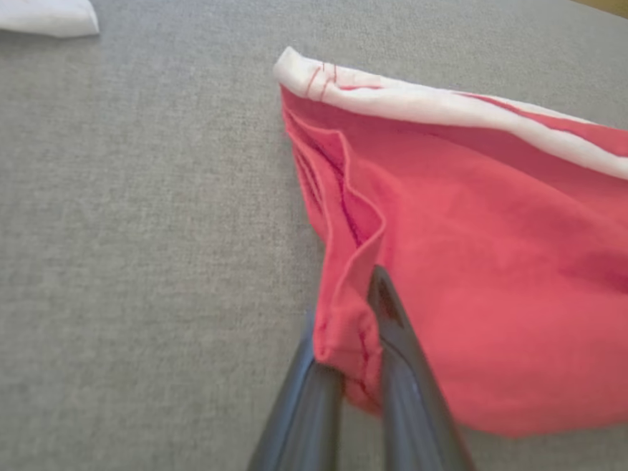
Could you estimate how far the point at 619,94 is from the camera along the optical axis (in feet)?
0.69

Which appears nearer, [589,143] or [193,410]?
[193,410]

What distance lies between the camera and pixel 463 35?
0.21 meters

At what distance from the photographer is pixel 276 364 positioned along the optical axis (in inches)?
4.35

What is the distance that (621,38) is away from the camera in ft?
0.88

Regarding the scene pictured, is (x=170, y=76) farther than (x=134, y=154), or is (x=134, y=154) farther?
(x=170, y=76)

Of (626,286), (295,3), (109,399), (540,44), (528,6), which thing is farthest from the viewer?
(528,6)

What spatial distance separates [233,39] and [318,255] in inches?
4.64

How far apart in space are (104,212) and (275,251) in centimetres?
5.8

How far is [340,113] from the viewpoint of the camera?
0.482 feet

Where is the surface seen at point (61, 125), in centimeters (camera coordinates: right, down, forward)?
(-9.2, -4.0, 13.7)

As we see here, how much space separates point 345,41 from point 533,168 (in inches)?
4.59

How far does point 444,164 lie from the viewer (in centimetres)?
14.3

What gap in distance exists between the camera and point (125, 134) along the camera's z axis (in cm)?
13.9

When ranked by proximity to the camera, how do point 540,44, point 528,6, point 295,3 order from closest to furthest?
point 295,3 → point 540,44 → point 528,6

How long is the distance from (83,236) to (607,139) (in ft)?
0.73

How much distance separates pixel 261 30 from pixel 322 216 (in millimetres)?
116

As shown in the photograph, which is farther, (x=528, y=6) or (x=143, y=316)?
(x=528, y=6)

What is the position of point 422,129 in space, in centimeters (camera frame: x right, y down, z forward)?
(4.6, -4.5, 14.5)

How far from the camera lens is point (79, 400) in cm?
10.1

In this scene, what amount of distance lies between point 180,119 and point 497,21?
22.4 centimetres

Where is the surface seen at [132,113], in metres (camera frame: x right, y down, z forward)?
(-0.070, -0.047, 0.144)

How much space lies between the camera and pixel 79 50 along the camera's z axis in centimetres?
15.6
